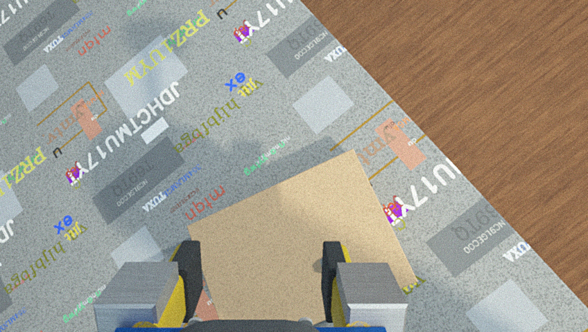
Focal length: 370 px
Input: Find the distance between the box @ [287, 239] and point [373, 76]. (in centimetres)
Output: 108.1 centimetres.
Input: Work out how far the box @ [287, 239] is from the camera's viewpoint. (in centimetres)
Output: 32.0 centimetres.
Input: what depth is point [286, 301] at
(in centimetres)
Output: 31.1 centimetres.
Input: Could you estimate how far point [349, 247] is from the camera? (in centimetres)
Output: 30.8 centimetres.
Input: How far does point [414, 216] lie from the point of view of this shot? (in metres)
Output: 0.356 metres.
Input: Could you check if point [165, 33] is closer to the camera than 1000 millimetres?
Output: Yes.
